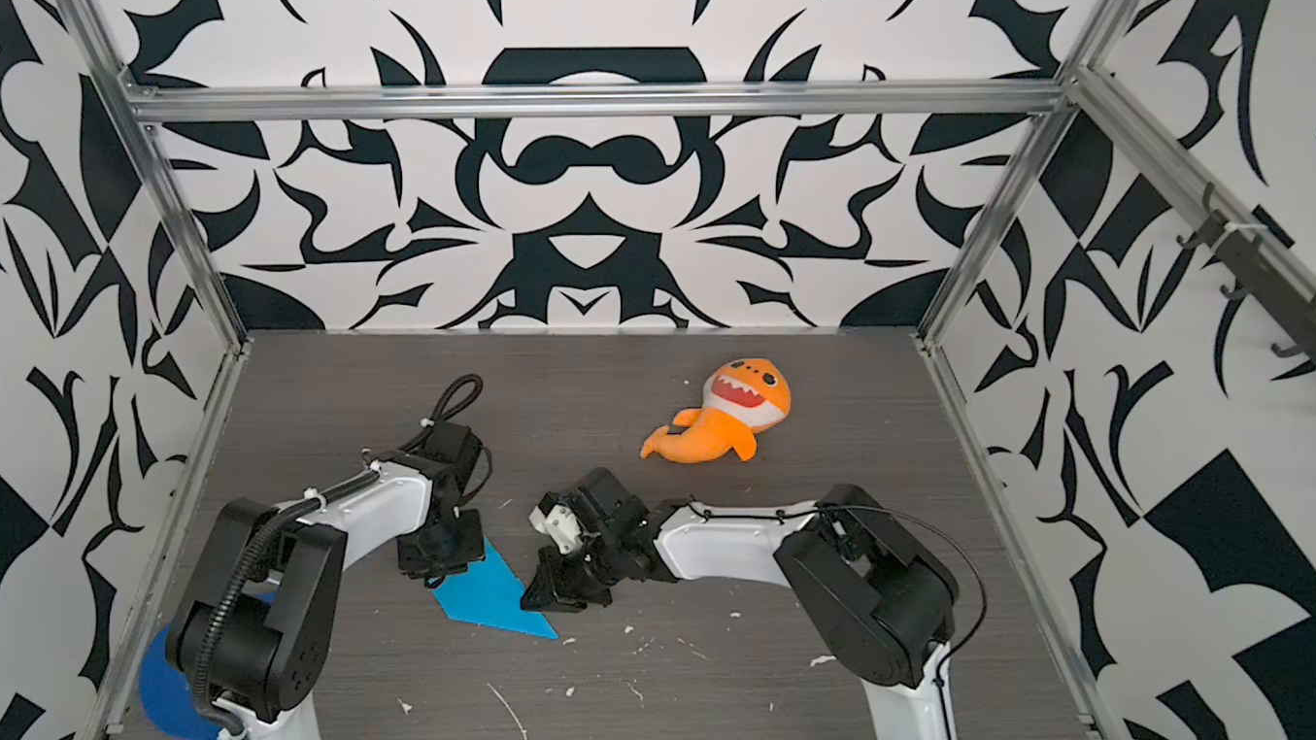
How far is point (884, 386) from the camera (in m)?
1.218
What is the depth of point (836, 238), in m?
1.162
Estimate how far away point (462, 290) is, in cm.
122.4
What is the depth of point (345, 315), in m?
1.265
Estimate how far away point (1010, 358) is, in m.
1.095
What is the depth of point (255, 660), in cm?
48.5
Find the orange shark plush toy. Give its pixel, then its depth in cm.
(741, 397), 104.8 cm
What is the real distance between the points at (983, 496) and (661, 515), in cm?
60.3
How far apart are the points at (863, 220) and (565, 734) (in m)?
0.861
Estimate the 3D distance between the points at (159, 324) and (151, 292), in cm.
4.8
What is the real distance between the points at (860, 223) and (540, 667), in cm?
81.3
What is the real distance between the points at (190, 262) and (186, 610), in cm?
78.4
